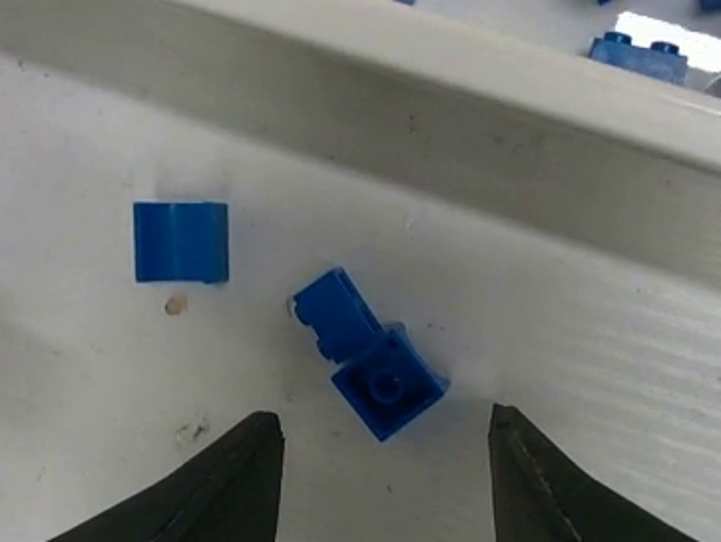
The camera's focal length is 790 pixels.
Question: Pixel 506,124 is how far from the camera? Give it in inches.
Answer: 5.8

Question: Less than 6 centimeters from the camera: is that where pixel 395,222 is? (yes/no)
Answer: No.

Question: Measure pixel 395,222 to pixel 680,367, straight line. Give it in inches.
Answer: 2.4

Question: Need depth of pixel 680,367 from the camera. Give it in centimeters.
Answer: 14.2

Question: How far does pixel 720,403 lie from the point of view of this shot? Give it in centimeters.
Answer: 14.1

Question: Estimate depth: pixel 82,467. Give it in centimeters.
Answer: 17.2

